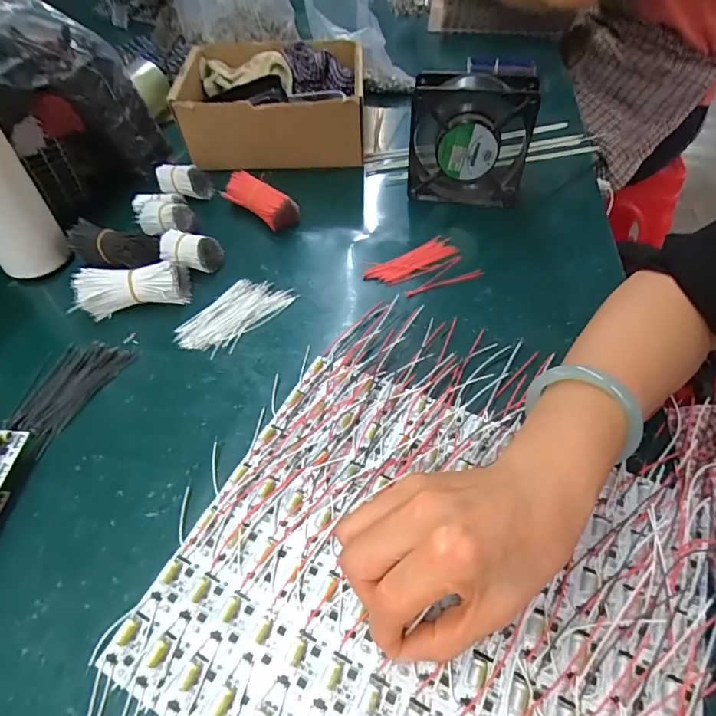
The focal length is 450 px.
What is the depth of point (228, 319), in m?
0.407
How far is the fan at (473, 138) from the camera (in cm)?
47.7
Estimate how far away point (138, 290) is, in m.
0.396
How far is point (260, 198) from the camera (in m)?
0.477
